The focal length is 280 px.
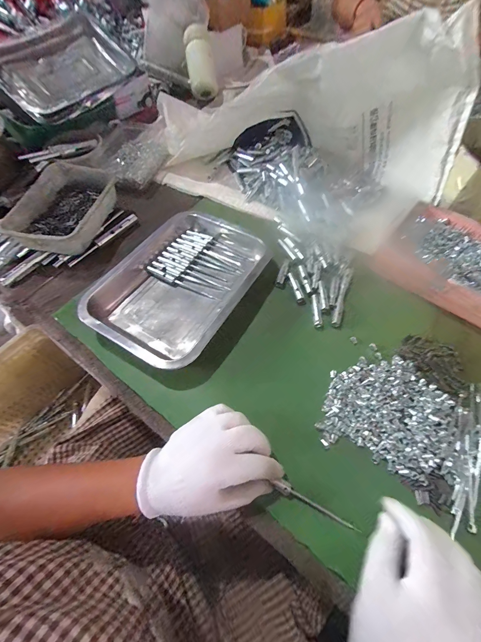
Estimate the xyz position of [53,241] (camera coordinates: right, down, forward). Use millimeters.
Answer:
(-282, -120, 423)

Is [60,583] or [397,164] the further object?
[397,164]

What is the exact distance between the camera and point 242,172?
57.1 cm

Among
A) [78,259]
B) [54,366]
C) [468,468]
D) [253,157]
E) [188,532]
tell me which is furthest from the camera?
[54,366]

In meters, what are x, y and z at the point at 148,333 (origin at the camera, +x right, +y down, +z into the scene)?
(-0.128, 0.017, 0.391)

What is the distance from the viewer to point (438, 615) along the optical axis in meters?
0.194

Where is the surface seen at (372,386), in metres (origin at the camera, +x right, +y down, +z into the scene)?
(0.159, 0.080, 0.340)

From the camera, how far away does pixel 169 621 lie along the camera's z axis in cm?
29.8

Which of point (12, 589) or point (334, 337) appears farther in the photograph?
point (334, 337)

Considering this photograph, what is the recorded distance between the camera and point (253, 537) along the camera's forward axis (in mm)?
381

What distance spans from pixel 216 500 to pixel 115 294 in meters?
0.300

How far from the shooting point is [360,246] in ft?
1.492

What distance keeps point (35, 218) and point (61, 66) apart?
43.1cm

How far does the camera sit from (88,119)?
0.648 m

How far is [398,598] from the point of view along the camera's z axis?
20.7 cm

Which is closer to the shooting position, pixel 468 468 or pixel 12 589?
pixel 12 589

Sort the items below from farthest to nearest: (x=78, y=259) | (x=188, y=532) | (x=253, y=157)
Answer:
1. (x=253, y=157)
2. (x=78, y=259)
3. (x=188, y=532)

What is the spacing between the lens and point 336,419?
326mm

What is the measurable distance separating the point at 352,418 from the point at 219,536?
24.8cm

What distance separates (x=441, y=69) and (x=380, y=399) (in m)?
0.478

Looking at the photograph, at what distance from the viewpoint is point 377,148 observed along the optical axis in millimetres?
525

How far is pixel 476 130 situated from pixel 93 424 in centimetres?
85.2

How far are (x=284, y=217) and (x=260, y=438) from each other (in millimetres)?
377
